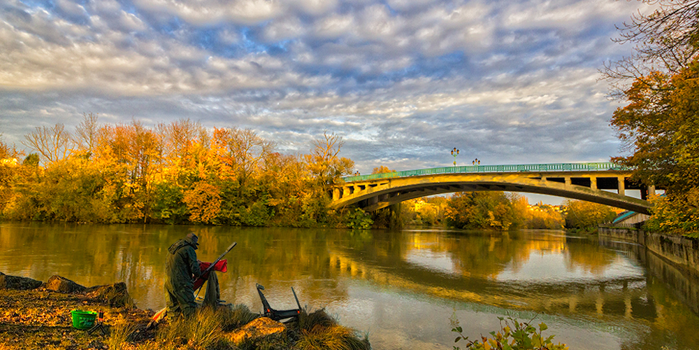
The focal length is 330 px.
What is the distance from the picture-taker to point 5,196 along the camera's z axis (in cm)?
3478

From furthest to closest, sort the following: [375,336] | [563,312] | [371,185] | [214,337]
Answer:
[371,185], [563,312], [375,336], [214,337]

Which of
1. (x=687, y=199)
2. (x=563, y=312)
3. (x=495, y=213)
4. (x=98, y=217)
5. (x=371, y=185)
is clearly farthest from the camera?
(x=495, y=213)

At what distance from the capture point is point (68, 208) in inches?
1319

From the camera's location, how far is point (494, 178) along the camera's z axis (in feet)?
107

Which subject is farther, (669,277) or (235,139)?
(235,139)

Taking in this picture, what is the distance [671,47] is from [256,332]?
7.91 metres

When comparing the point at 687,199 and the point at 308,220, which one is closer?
the point at 687,199

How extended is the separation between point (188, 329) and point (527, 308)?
7042 millimetres

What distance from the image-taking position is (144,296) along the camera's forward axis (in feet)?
23.7

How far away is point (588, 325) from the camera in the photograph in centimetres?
659

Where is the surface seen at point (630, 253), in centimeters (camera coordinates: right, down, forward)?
(1858, 519, 2203)

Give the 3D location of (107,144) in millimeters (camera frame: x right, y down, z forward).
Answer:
(-25881, -3249, 35656)

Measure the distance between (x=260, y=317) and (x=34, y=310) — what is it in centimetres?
324

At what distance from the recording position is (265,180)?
41.5 m

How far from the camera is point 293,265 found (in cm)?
1240

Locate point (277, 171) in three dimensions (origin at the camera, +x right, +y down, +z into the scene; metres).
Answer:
(-9.10, -0.40, 42.38)

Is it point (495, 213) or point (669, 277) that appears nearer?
point (669, 277)

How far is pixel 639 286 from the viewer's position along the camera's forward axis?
10820 millimetres

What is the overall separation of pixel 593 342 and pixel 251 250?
13853 millimetres

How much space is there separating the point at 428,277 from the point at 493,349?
901 cm

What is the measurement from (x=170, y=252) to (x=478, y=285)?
8577 millimetres

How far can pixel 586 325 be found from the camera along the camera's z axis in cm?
659
